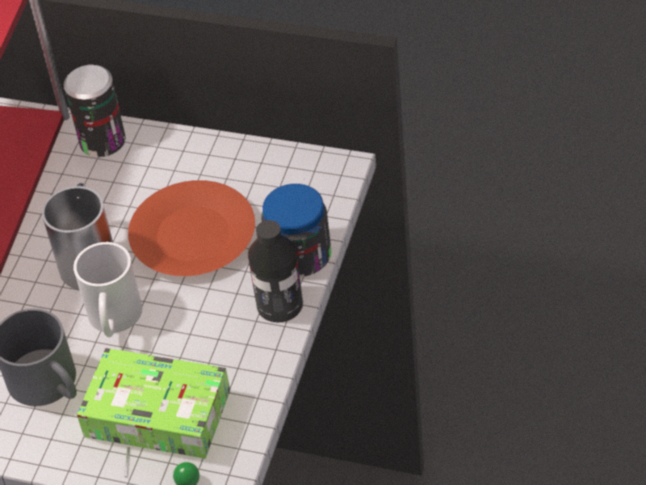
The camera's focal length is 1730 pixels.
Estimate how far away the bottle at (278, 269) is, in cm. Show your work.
Actual size ≈ 5.9 cm
Endpoints: (251, 274), (298, 267)
Apparent size = √((298 - 251)² + (274 - 267)²) = 48 px
Distance from the camera = focal length × actual size / apparent size = 1730 × 5.9 / 48 = 212.6 cm
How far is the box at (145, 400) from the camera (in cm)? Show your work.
Actual size ≈ 16.4 cm
Endpoints: (87, 390), (221, 414)
Apparent size = √((221 - 87)² + (414 - 390)²) = 136 px
Distance from the camera = focal length × actual size / apparent size = 1730 × 16.4 / 136 = 208.6 cm
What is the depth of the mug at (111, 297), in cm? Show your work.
Actual size ≈ 11.6 cm
Endpoints: (96, 243), (121, 330)
Apparent size = √((121 - 96)² + (330 - 243)²) = 91 px
Distance from the camera = focal length × actual size / apparent size = 1730 × 11.6 / 91 = 220.5 cm
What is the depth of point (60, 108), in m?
2.46
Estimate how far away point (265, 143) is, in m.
2.42
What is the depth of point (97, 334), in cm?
221.6
